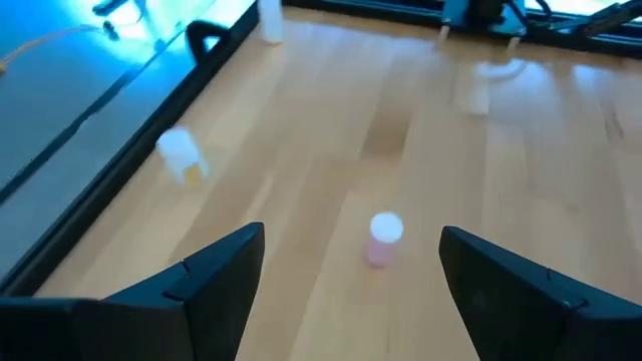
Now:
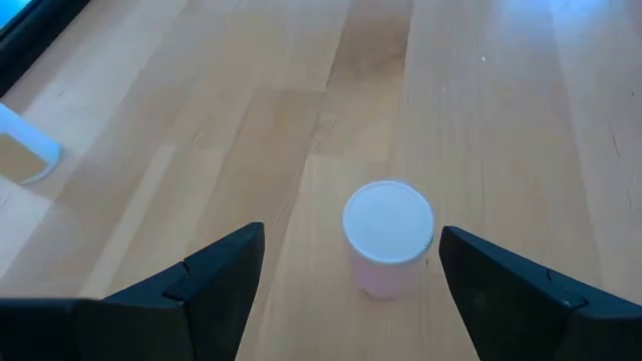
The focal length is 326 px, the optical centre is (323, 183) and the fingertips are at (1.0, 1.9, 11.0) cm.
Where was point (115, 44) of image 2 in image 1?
[237, 104]
